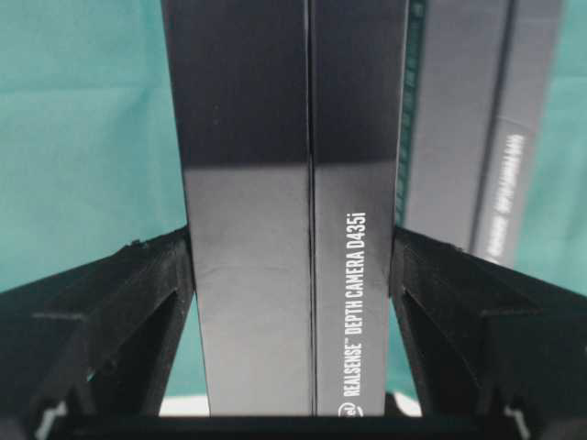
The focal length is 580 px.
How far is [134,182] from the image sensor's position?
13.44 inches

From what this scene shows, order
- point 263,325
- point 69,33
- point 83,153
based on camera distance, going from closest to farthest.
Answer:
point 263,325 < point 69,33 < point 83,153

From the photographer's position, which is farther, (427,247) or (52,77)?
(52,77)

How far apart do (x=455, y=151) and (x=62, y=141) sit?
0.691 ft

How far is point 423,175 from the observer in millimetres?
257

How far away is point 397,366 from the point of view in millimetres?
427

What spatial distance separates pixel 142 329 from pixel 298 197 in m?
0.049

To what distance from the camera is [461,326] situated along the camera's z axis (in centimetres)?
11.0

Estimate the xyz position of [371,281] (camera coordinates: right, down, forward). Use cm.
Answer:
(2.3, 1.8, 15.6)

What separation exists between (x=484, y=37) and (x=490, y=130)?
0.131 feet

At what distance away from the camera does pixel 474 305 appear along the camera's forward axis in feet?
0.337

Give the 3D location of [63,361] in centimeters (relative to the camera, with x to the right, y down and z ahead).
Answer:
(-3.5, 2.3, 9.1)

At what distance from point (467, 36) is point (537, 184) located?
6.77 inches

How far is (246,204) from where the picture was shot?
0.147m

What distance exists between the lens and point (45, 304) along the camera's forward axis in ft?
0.328

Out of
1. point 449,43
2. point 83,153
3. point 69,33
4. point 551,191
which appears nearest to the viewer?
point 449,43

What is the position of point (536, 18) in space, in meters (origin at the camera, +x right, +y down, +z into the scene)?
(0.098, -0.077, 0.226)

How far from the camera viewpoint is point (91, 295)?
106mm

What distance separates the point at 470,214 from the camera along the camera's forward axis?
266 millimetres

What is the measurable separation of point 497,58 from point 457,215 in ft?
0.235

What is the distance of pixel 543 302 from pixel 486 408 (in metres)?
0.020

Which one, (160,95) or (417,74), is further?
(160,95)

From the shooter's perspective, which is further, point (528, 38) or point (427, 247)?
point (528, 38)
